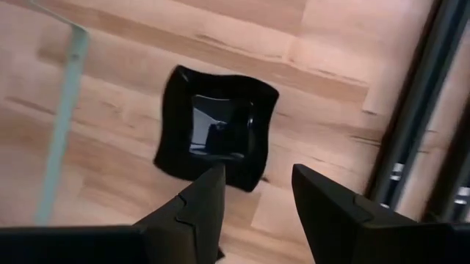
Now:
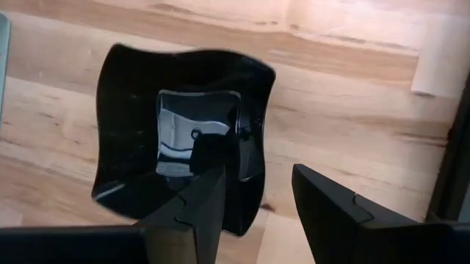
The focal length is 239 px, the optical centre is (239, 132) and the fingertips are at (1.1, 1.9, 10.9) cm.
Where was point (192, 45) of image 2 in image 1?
[223, 66]
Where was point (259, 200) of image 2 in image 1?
[260, 174]
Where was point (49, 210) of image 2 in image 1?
[106, 174]
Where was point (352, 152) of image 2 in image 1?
[322, 146]
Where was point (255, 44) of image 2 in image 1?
[265, 69]
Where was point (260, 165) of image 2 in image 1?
[263, 151]
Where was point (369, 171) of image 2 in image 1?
[332, 159]
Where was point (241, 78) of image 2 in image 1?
[256, 94]
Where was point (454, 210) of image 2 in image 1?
[382, 189]
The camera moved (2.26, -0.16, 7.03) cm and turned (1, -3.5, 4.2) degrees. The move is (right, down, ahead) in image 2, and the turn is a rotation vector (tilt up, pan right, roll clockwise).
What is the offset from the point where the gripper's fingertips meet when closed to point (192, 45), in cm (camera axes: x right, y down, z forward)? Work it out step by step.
In image 1: (223, 66)
Lens distortion: small
Corrected for the turn = (223, 66) rotated by (-1, 3.5, -4.2) degrees = (233, 71)
Disparity in x = 233 - 192 = 41 px
Pixels from centre = 233 - 239 = -6 px
Depth = (focal length * move right - pixels from centre * move ahead) / disparity = (239 * 2.26 - (-6) * 7.03) / 41 = (540.14 - (-42.18)) / 41 = 582.32 / 41 = 14.2 cm
Right of the camera = (x - centre x) * depth / focal length = (192 - 239) * 14.2 / 239 = -2.8 cm
Down from the camera = (y - centre y) * depth / focal length = (45 - 132) * 14.2 / 239 = -5.2 cm
From the fingertips = (right, down, depth) - fingertips = (-2.8, -5.2, 14.2) - (1.1, 1.9, 10.9) = (-3.9, -7.1, 3.3) cm
Between the fingers? no
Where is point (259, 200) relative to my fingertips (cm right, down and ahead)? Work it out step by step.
In image 1: (260, 174)
Lens distortion: small
Corrected for the turn = (260, 174) rotated by (-1, 3.5, -4.2) degrees = (278, 176)
Disparity in y = 176 - 200 = -24 px
Pixels from centre = 176 - 132 = 44 px
Depth = (focal length * move down - pixels from centre * move ahead) / disparity = (239 * (-0.16) - 44 * 7.03) / (-24) = (-38.24 - 309.32) / (-24) = -347.56 / (-24) = 14.5 cm
Right of the camera = (x - centre x) * depth / focal length = (259 - 239) * 14.5 / 239 = 1.2 cm
Down from the camera = (y - centre y) * depth / focal length = (200 - 132) * 14.5 / 239 = 4.1 cm
From the fingertips = (right, down, depth) - fingertips = (1.2, 4.1, 14.5) - (1.1, 1.9, 10.9) = (0.1, 2.2, 3.6) cm
Between the fingers? no
